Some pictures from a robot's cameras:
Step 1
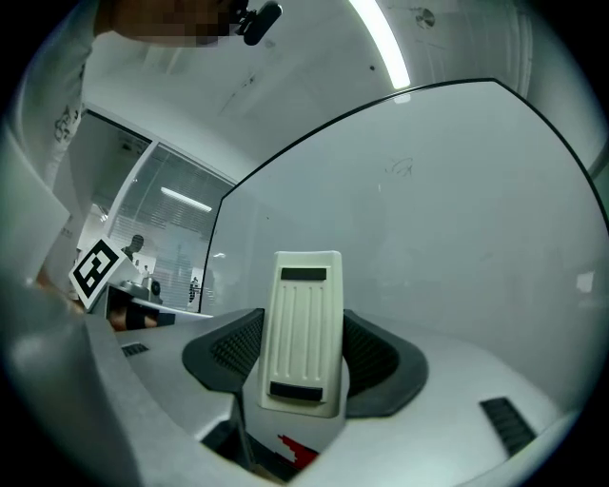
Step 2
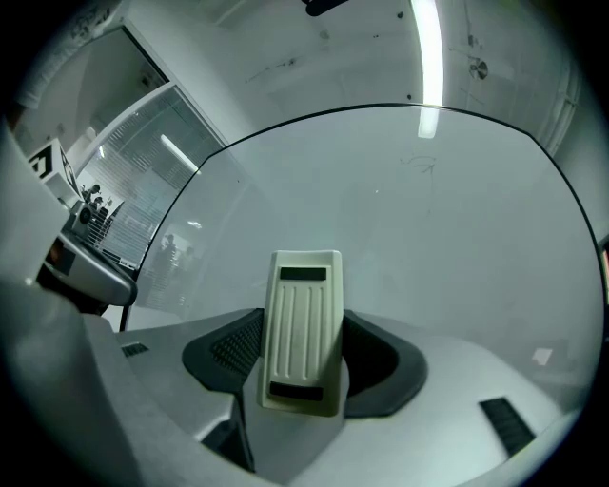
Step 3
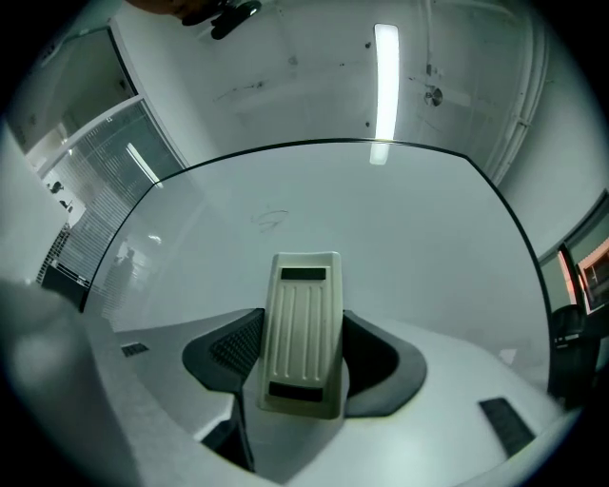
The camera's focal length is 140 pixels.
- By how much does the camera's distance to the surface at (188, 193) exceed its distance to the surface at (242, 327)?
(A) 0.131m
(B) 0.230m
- B
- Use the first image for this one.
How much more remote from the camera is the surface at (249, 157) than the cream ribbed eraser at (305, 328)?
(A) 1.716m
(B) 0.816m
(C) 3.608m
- A
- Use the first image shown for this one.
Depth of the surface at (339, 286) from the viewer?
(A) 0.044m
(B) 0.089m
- B
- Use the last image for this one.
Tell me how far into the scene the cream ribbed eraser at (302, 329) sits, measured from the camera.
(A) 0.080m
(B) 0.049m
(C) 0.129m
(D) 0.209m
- A
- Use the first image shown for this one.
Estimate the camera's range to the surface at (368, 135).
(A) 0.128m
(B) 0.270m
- B
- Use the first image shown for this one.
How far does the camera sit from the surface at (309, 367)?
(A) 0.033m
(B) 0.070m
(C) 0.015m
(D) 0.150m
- B
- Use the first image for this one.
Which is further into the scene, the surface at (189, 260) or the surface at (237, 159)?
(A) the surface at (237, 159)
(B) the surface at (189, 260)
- A
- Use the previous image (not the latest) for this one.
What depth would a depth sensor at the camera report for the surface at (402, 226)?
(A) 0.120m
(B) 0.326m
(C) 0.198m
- A
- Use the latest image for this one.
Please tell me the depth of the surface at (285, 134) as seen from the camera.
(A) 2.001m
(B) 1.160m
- A
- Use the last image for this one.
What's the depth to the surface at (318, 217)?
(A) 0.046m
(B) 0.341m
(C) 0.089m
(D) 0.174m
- D
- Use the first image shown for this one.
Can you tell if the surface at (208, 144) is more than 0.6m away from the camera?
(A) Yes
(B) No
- A
